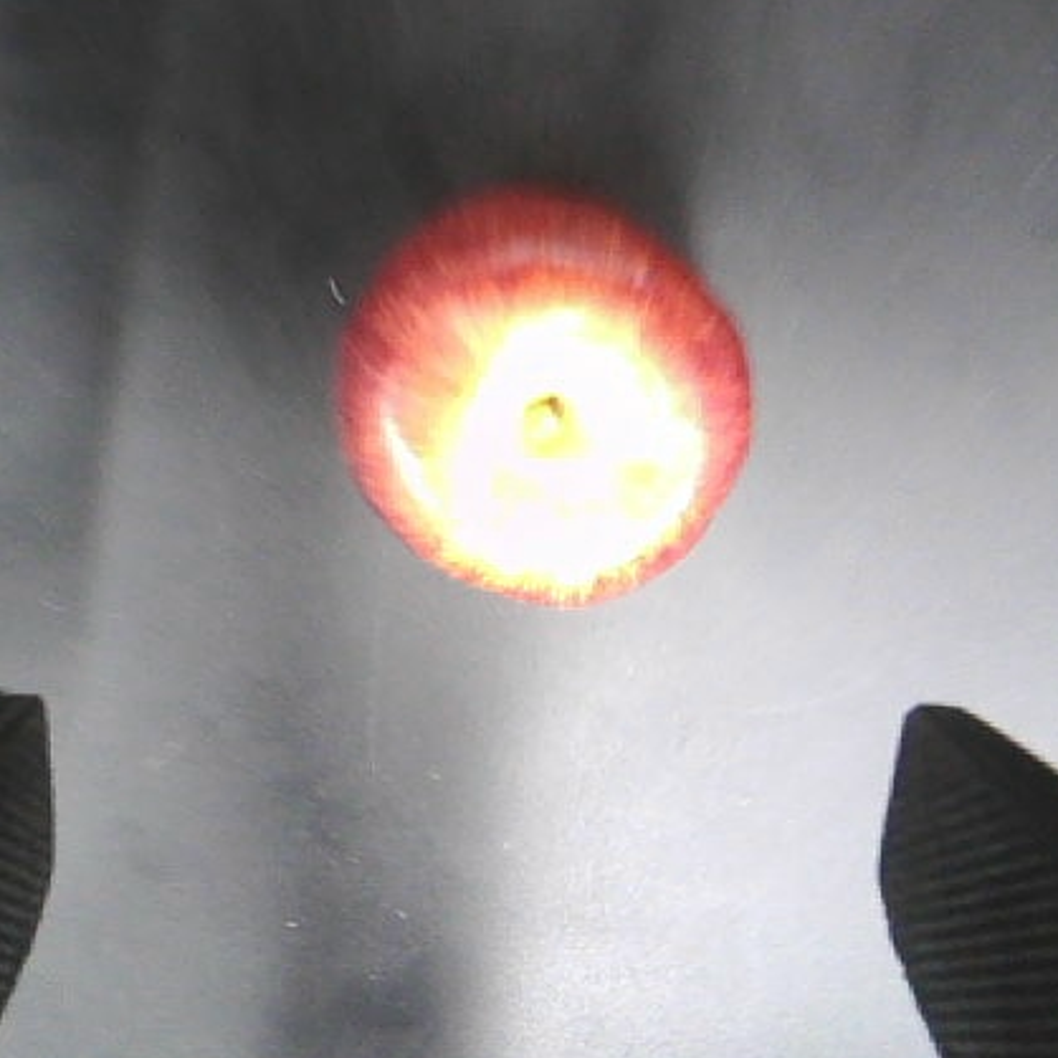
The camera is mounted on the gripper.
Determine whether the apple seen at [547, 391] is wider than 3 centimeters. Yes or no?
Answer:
yes
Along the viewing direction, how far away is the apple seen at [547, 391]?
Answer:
20.9 centimeters
